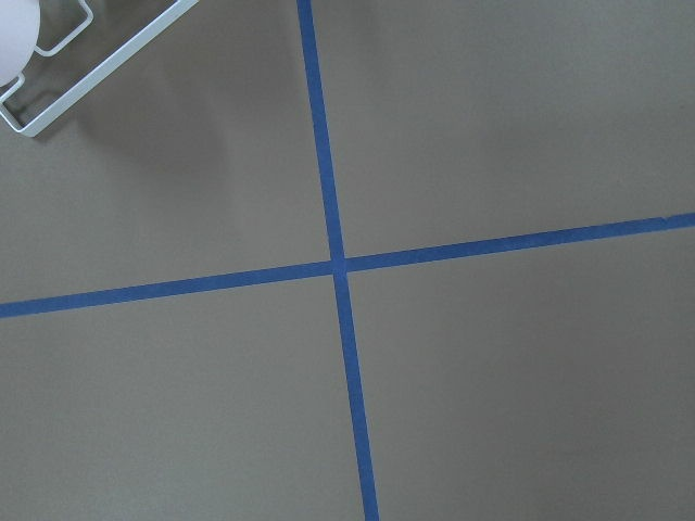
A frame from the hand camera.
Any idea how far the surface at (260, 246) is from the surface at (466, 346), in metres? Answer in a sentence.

The actual distance between the surface at (260, 246) and the surface at (466, 346) is close to 0.163 metres.

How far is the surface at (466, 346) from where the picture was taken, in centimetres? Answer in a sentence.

Seen from the camera, the surface at (466, 346) lies at a depth of 35.9 centimetres.

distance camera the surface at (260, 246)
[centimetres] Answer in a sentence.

Along the camera's viewing axis, the surface at (260, 246) is 35.8 centimetres out.

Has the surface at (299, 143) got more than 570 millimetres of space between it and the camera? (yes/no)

No

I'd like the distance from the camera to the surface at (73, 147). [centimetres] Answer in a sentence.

Measured from the camera, the surface at (73, 147) is 35.7 centimetres away.

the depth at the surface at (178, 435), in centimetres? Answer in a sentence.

The surface at (178, 435) lies at roughly 35.9 centimetres from the camera.

